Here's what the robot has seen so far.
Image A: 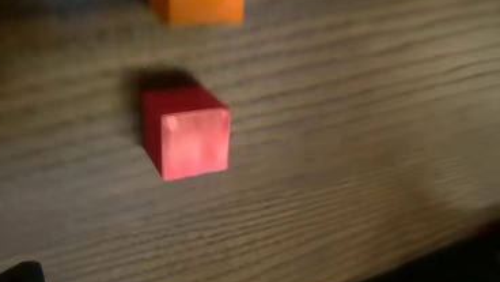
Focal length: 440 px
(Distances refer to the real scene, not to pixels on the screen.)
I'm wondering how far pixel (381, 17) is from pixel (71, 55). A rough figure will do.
Around 14 cm
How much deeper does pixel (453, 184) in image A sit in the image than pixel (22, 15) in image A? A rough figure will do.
Around 16 cm
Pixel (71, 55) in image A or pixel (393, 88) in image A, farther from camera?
Pixel (393, 88) in image A
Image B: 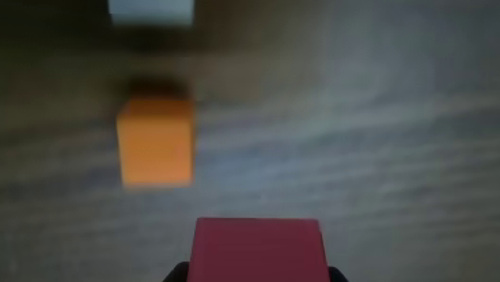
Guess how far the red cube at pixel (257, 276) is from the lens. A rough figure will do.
Around 8 cm
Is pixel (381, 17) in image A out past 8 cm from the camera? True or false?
True
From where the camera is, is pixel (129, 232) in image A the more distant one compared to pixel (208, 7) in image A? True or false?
True
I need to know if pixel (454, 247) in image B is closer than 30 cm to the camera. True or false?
True
